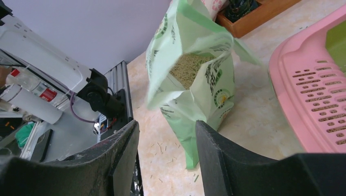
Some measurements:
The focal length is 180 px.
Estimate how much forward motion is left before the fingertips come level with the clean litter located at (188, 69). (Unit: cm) 9.5 cm
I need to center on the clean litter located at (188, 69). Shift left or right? right
